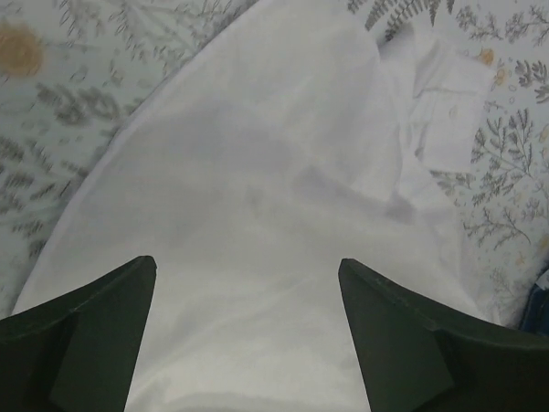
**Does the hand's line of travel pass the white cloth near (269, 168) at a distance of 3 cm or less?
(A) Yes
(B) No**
B

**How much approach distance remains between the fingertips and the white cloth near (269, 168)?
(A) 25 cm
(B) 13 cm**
B

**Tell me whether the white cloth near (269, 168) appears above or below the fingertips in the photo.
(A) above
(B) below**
A

